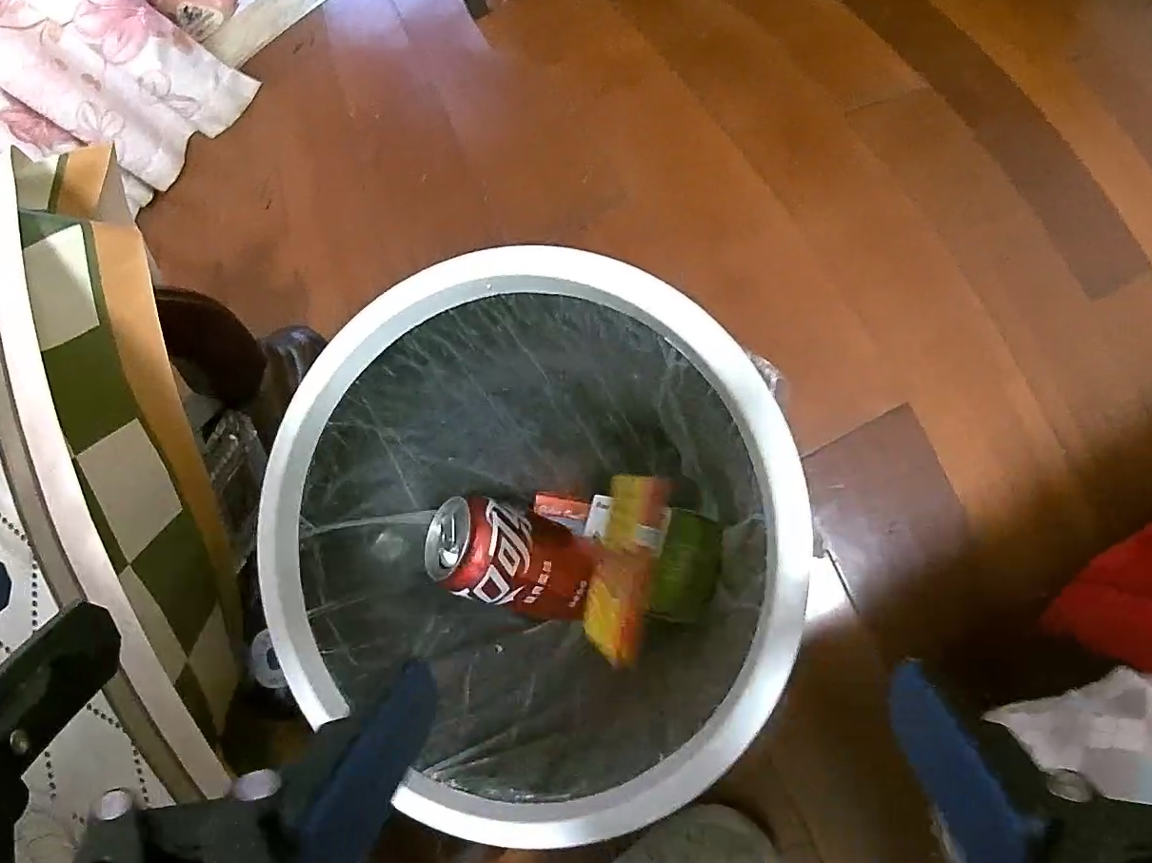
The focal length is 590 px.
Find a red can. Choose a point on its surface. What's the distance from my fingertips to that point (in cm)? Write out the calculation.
Where the fingertips would meet: at (666, 659), depth ≈ 12.9 cm
Red can: at (493, 553), depth ≈ 34.0 cm
Forward = object depth - fingertip depth = 34.0 - 12.9 = 21.1 cm
Right of the fingertips ≈ -10.1 cm
Down from the fingertips ≈ -0.3 cm
Total distance = √(forward² + right² + down²) = √(21.1² + (-10.1)² + (-0.3)²) = 23.4 cm
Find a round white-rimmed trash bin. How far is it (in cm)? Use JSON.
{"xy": [509, 372], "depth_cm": 30.9}
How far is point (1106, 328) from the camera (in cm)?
44.4
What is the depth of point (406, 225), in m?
0.546
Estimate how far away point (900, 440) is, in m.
0.469
